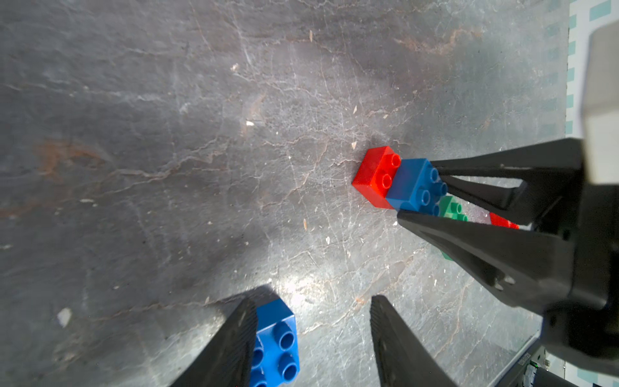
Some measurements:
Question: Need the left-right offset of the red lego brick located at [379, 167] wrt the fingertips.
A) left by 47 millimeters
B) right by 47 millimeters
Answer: B

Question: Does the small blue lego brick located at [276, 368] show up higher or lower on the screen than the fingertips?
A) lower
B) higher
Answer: A

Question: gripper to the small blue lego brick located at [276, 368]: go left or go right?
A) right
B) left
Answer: B

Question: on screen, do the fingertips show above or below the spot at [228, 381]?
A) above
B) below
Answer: A

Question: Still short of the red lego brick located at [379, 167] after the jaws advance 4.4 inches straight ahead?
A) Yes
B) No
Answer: B

